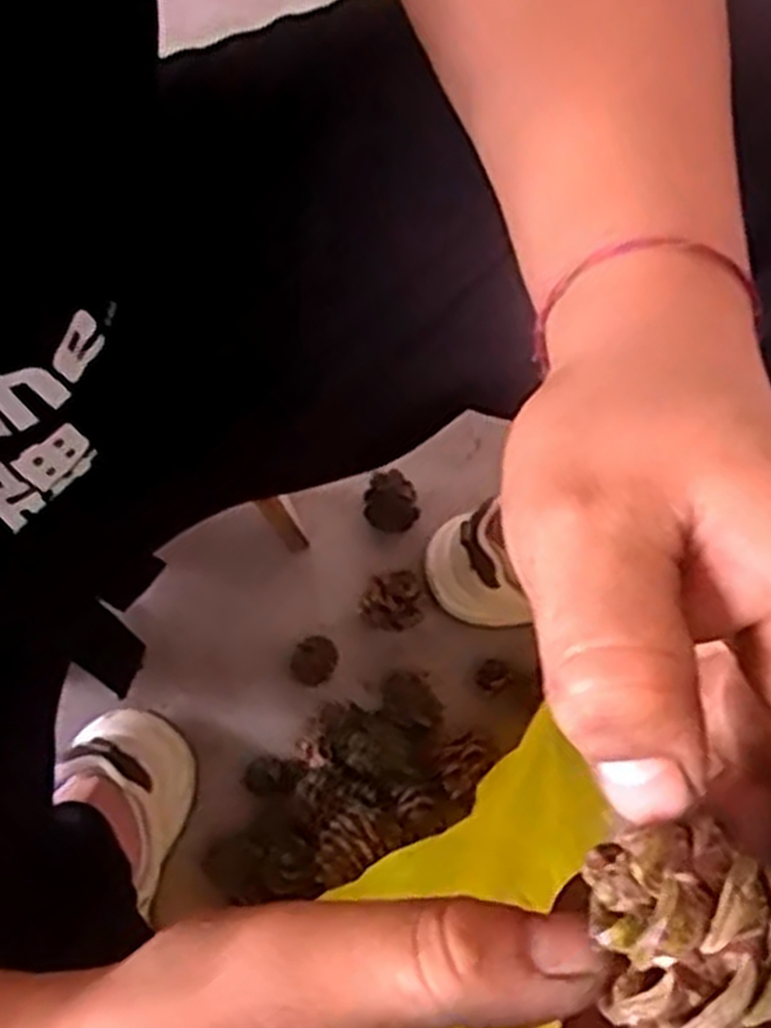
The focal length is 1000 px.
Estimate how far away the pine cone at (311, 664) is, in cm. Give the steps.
Edge pixels: (313, 635), (313, 688)
Actual size ≈ 4.2 cm
Size in pixels = 688 − 635 = 53 px
Distance from the camera = focal length × actual size / size in pixels = 1000 × 4.2 / 53 = 79.2 cm
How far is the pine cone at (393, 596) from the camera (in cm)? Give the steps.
Edge pixels: (359, 600), (426, 600)
Actual size ≈ 5.3 cm
Size in pixels = 426 − 359 = 67 px
Distance from the camera = focal length × actual size / size in pixels = 1000 × 5.3 / 67 = 79.1 cm
